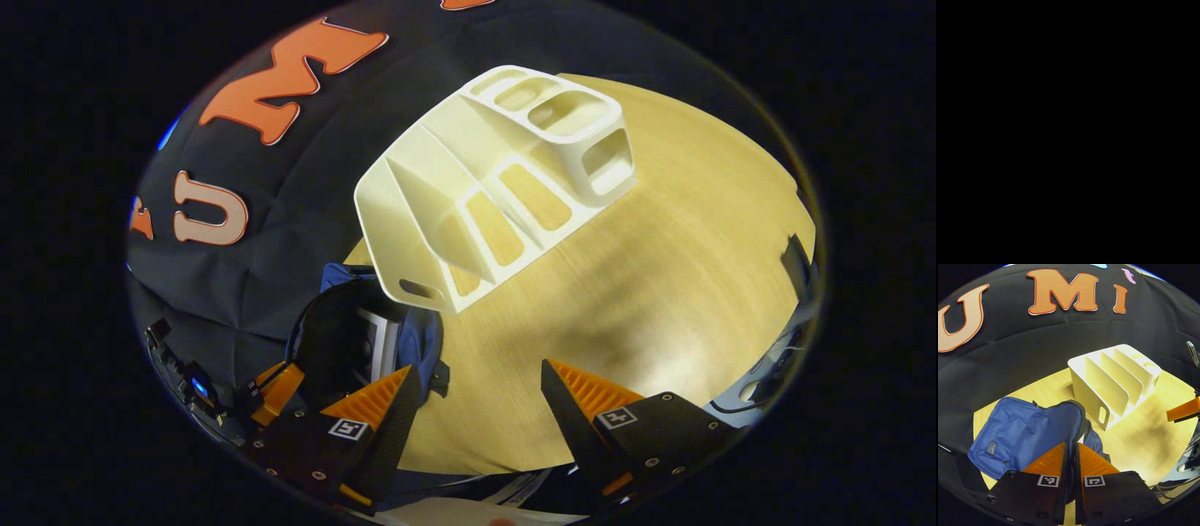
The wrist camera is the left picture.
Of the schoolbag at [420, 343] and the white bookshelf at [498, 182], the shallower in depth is the schoolbag.
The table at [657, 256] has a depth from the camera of 202 mm.
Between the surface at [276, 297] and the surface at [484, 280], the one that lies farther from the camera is the surface at [276, 297].
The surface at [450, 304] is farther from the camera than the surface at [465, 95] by 126 mm.
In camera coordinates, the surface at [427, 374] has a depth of 325 mm.
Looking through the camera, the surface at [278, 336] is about 615 mm away.
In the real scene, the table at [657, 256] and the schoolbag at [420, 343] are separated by 350 mm, point to point.
